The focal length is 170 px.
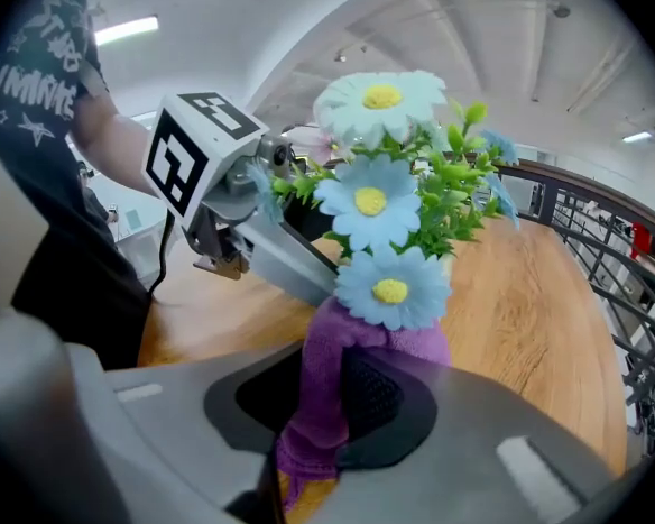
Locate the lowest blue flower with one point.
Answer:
(389, 288)

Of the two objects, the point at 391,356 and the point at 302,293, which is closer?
the point at 391,356

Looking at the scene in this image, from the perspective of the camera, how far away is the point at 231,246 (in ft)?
0.388

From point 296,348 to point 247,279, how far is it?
20.6cm

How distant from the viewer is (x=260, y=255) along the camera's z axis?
10.0 centimetres

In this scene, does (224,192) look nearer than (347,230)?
No

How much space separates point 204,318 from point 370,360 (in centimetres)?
21.7

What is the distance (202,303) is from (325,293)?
8.64 inches

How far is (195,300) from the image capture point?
0.222 meters

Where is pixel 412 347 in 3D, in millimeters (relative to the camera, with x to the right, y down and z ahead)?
(48, 49, 85)

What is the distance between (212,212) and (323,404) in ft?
0.452

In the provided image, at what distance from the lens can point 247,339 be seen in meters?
0.161

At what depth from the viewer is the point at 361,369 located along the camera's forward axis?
3.07 inches

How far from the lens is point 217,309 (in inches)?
8.01

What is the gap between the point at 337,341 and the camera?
0.087m

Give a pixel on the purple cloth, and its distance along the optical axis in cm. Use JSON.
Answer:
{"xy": [324, 360], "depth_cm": 8.7}

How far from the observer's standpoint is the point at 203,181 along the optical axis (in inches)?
3.07

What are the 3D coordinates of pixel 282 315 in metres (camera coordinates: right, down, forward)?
(-0.052, 0.062, 0.187)
